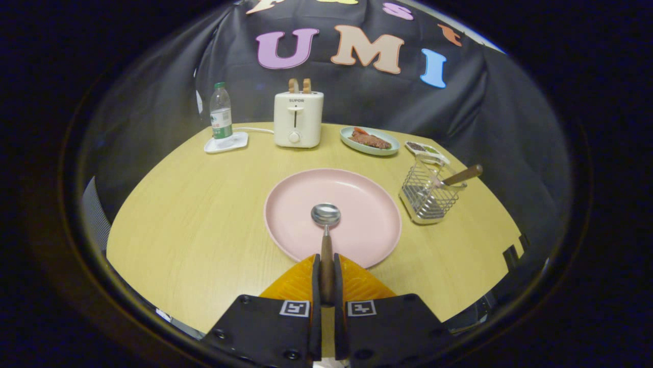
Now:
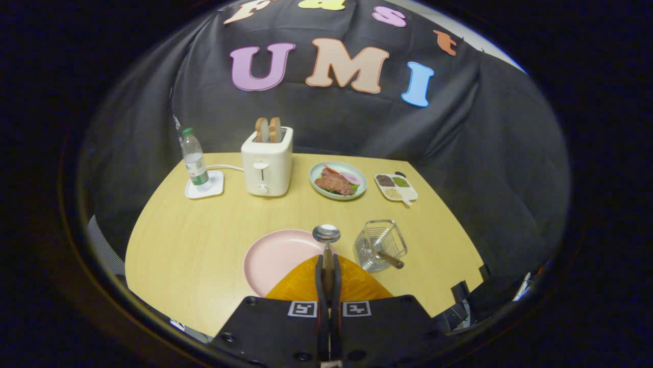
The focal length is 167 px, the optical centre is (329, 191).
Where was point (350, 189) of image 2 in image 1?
[385, 143]
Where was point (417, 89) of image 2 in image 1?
[433, 72]
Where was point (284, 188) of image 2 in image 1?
[316, 141]
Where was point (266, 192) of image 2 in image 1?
[296, 142]
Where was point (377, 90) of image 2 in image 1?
[398, 70]
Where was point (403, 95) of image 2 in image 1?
[421, 76]
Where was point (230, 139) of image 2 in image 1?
[254, 115]
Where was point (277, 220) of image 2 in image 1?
[308, 167]
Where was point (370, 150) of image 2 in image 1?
[395, 124]
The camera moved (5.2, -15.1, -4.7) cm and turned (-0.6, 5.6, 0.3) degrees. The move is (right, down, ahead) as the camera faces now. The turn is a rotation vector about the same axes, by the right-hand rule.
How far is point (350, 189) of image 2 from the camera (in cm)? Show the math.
Same point in image 1: (385, 143)
Lens distortion: too large to triangulate
Depth ≈ 50.6 cm
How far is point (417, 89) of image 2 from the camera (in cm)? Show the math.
Same point in image 1: (433, 72)
Lens distortion: too large to triangulate
Depth ≈ 61.2 cm
